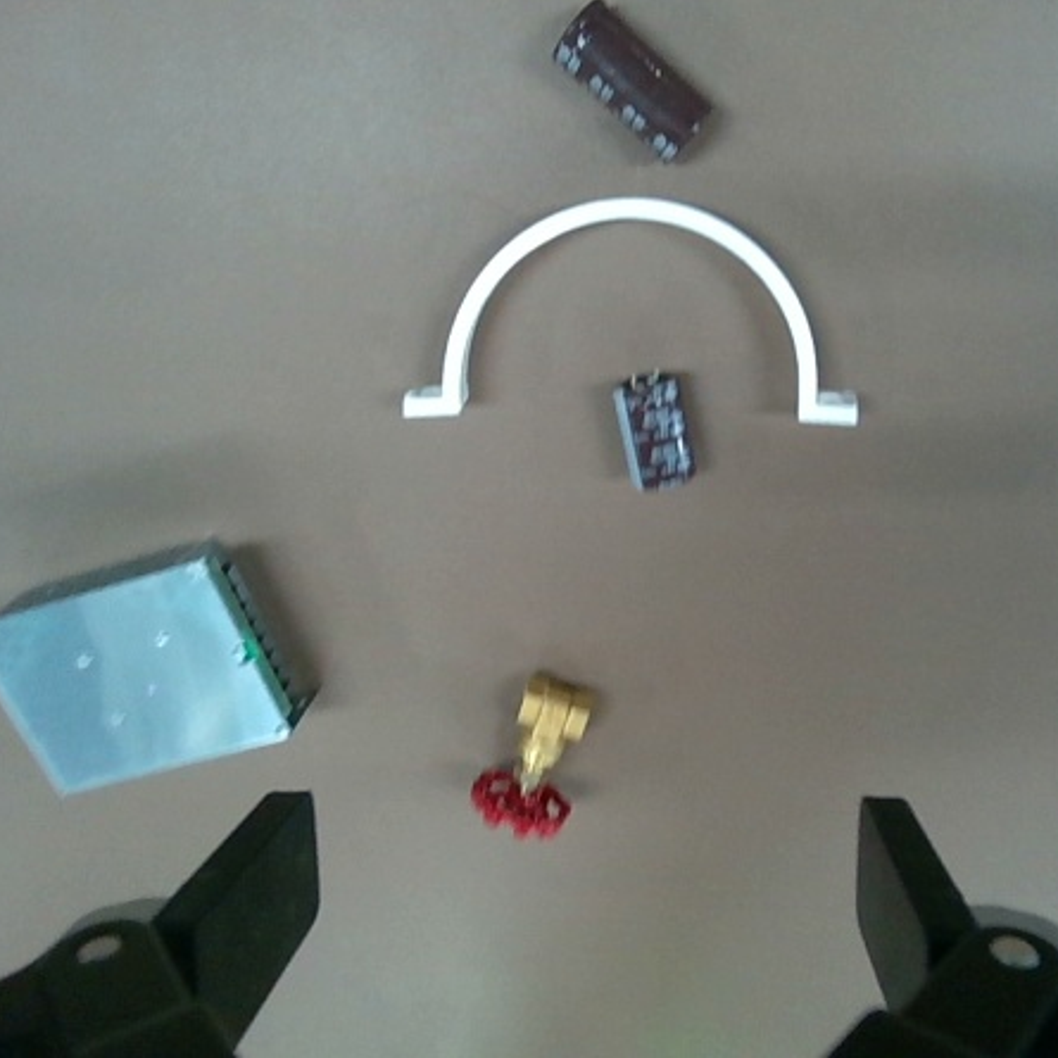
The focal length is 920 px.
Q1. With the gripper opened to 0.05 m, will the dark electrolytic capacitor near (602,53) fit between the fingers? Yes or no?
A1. yes

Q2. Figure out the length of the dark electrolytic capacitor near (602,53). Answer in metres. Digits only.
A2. 0.063

